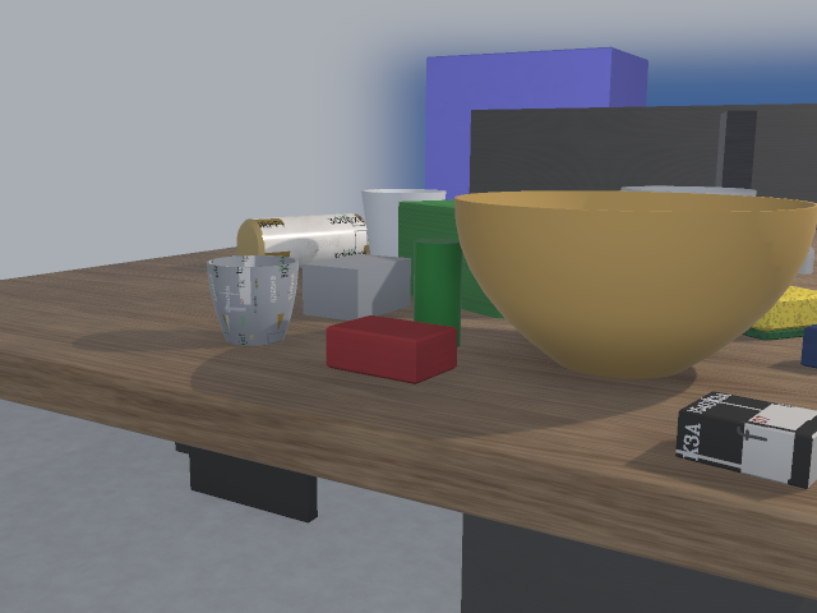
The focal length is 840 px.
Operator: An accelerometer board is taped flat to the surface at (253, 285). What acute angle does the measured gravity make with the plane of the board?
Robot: Around 6°
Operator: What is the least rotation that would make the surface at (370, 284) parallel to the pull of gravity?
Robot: Around 0°
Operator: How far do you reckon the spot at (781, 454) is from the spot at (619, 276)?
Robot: Around 11 cm
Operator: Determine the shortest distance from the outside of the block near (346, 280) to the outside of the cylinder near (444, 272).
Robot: Around 7 cm
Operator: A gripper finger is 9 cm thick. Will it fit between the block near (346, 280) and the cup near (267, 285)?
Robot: No
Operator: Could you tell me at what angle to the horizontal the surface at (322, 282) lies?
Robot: Around 90°
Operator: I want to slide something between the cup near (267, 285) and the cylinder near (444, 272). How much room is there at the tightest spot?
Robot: Around 7 cm
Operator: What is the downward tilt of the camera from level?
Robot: Around 11°
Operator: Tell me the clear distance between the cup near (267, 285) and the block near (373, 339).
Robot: Around 6 cm
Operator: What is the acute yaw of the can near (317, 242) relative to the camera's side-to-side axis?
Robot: Around 39°
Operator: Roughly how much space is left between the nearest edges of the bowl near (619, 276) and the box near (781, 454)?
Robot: Around 5 cm
